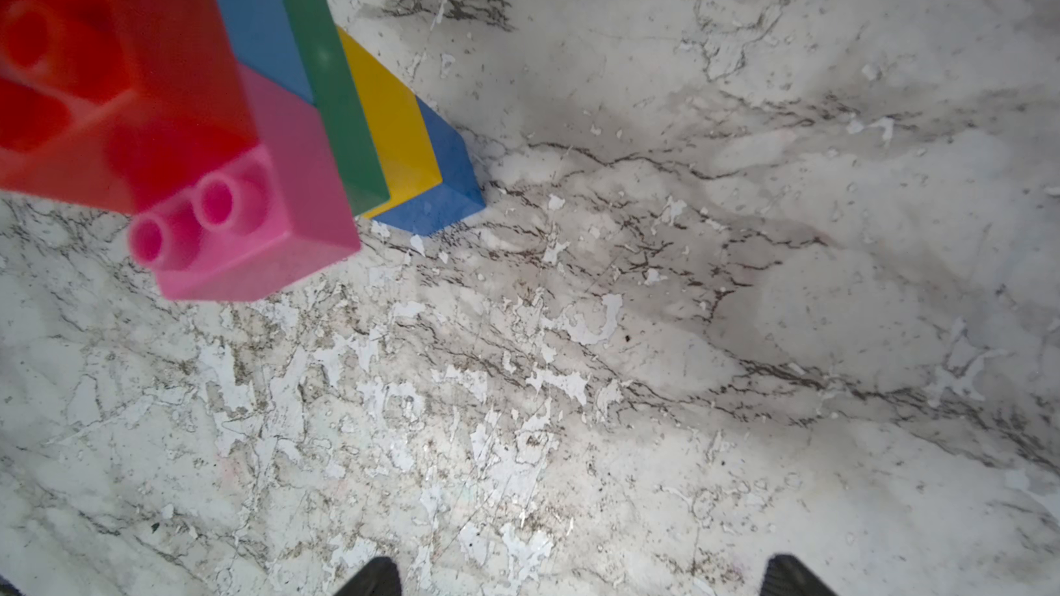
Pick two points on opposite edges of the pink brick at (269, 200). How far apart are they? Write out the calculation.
Real size ~ 3.8 cm
Opposite edges: (201, 300), (322, 124)
Size in pixels = sqrt((322 - 201)**2 + (300 - 124)**2) = 214 px
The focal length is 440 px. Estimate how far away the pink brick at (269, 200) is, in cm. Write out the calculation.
Distance from the camera = focal length * real size / size in pixels = 440 * 3.8 / 214 = 7.8 cm
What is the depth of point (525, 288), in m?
0.19
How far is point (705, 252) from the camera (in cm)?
17.3
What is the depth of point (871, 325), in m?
0.16
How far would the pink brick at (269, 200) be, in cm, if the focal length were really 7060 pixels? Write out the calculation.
Distance from the camera = focal length * real size / size in pixels = 7060 * 3.8 / 214 = 125.4 cm
